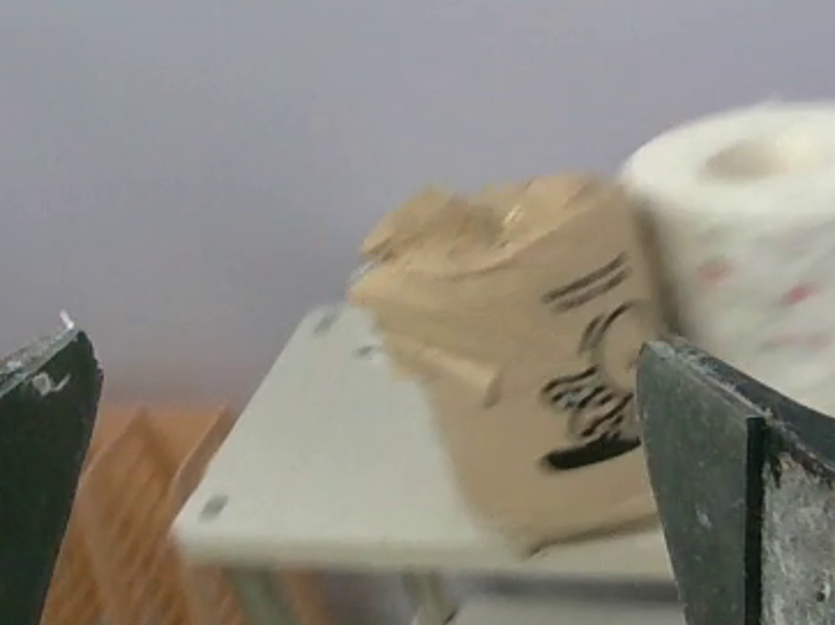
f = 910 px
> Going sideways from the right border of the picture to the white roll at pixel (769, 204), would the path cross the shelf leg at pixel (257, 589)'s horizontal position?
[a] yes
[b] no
b
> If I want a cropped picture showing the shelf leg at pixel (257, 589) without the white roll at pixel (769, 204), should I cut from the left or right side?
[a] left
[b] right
b
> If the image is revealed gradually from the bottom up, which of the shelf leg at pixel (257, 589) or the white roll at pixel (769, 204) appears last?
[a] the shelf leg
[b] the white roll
b
